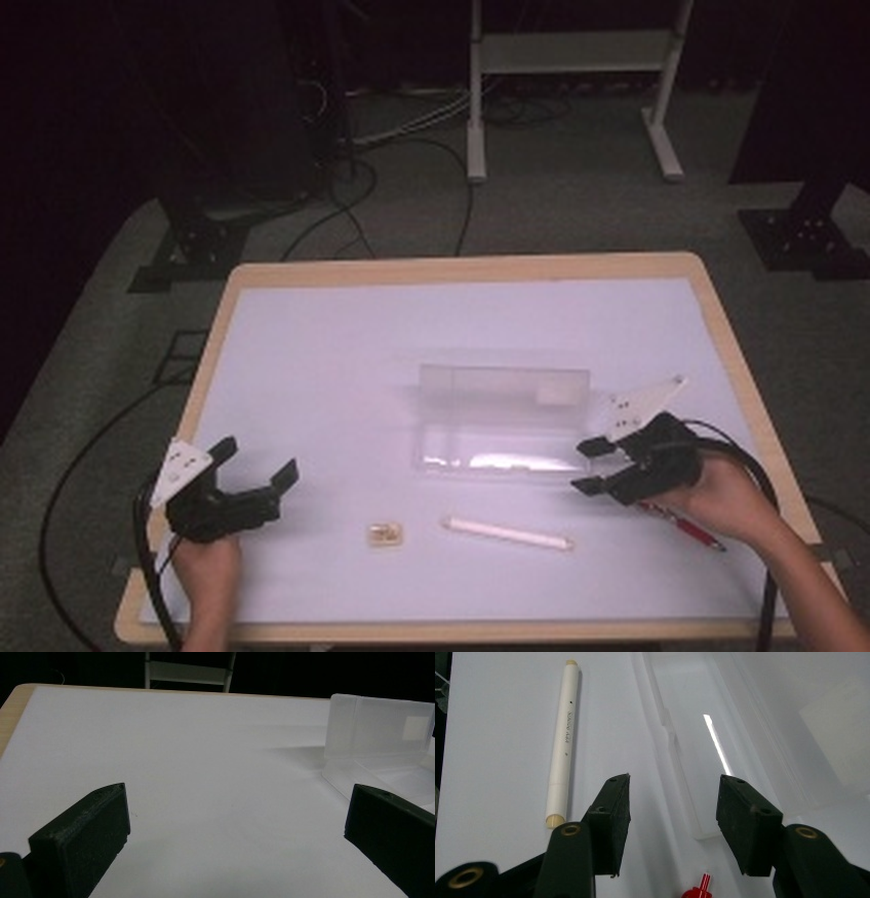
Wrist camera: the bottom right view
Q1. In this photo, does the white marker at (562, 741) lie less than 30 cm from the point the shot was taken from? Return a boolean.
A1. true

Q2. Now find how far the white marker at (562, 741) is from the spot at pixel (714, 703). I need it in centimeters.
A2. 12.9 cm

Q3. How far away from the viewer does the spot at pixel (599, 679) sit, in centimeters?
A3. 20.2 cm

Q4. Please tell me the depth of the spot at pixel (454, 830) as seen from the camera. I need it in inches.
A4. 5.7 in

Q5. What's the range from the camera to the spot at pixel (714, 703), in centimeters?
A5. 19.4 cm

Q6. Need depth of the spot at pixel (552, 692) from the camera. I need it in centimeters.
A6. 19.5 cm

